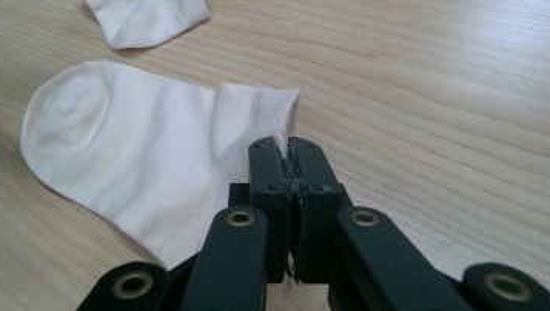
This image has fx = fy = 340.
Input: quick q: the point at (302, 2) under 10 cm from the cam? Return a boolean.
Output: False
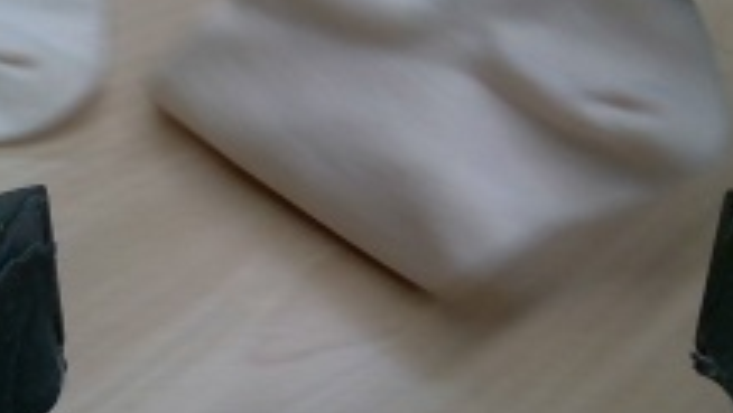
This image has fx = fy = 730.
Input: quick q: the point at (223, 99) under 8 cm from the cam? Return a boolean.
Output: False
